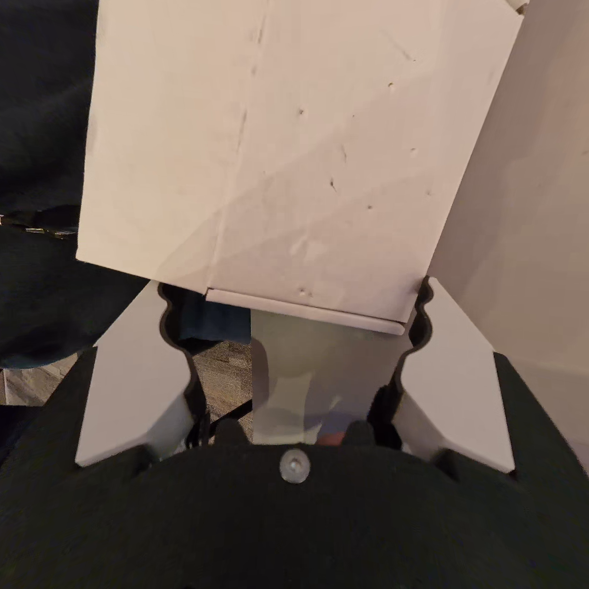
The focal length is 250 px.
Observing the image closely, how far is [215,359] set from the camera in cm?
133.2

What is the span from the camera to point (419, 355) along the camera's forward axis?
0.079m

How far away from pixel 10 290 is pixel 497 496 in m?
0.274

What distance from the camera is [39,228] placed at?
0.170 m

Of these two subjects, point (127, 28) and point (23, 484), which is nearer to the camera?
point (23, 484)

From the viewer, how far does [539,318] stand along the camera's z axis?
136mm

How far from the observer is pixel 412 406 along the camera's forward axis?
66 millimetres

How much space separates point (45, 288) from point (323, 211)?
0.730 feet

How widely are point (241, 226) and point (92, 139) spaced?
0.057 m

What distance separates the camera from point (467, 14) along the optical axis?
98mm

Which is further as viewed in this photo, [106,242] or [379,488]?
[106,242]

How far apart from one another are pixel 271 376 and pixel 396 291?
0.152m

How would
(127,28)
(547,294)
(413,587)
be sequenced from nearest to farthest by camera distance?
1. (413,587)
2. (127,28)
3. (547,294)

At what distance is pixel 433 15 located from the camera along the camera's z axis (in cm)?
9.5

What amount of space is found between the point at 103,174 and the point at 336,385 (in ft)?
0.625

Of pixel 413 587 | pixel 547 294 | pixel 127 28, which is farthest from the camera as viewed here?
pixel 547 294

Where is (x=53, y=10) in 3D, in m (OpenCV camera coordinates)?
(-0.172, -0.203, 0.179)

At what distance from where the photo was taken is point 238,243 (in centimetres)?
10.0

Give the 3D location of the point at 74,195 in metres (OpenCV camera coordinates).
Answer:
(-0.161, -0.072, 0.185)

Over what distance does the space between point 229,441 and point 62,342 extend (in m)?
0.281

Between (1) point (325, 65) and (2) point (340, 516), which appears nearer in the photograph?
(2) point (340, 516)

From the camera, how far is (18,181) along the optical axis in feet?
0.538

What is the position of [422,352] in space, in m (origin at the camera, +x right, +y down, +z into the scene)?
(0.041, 0.018, 0.081)
